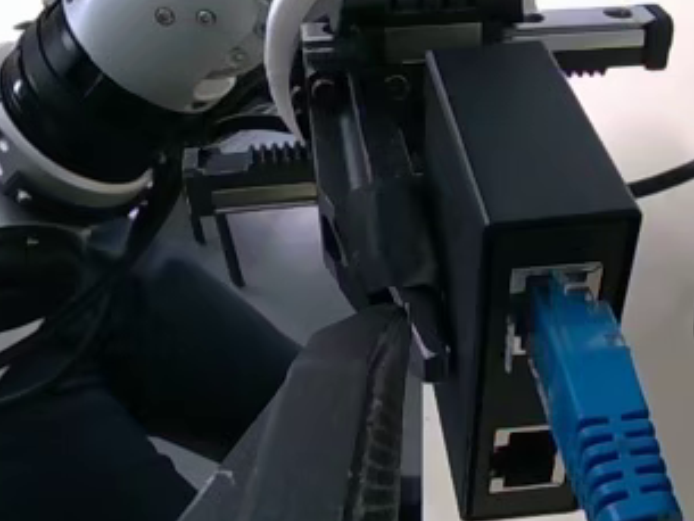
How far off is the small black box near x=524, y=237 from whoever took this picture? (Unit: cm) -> 11.5
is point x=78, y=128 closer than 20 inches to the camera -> yep
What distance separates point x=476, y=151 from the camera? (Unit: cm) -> 12.4
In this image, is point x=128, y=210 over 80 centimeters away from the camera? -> nope
